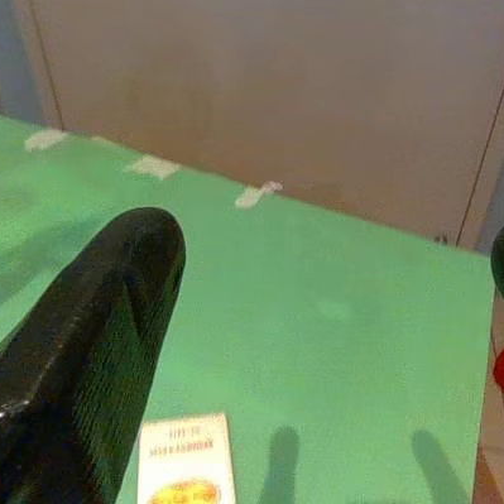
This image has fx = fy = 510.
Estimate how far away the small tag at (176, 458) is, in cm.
28.0
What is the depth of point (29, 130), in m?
0.59
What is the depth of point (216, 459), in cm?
28.5
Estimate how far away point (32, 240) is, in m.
0.43
